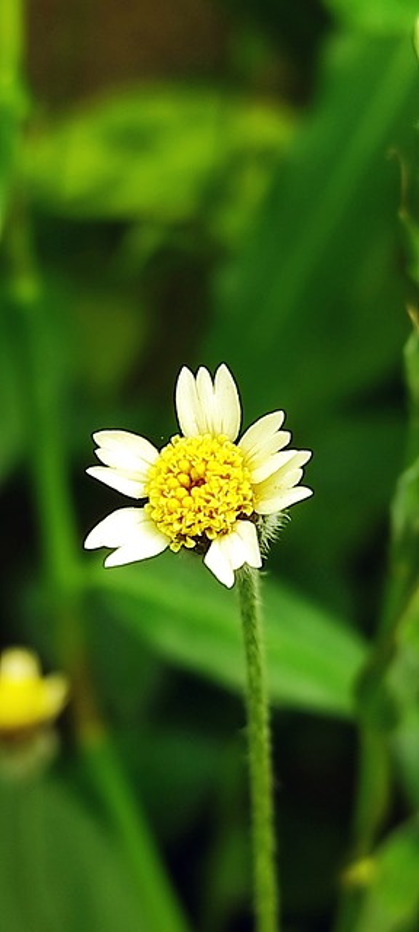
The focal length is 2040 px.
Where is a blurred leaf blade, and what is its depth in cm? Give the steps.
Pixel: (218, 642)
Endpoints: (88, 578), (355, 674)
Size in pixels = √((355 − 88)² + (674 − 578)²) = 284 px
Physical size ≈ 2.9 cm
Distance = focal length × physical size / size in pixels = 2040 × 2.9 / 284 = 20.8 cm
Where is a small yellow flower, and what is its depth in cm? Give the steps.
Pixel: (198, 481)
Endpoints: (85, 542), (288, 434)
Size in pixels = √((288 − 85)² + (542 − 434)²) = 230 px
Physical size ≈ 1.6 cm
Distance = focal length × physical size / size in pixels = 2040 × 1.6 / 230 = 14.2 cm
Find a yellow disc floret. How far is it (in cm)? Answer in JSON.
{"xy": [198, 490], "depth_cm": 14.1}
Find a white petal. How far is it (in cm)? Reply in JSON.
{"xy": [127, 536], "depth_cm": 13.9}
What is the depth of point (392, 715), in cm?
17.6
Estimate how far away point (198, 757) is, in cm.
24.9
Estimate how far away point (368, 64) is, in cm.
24.4
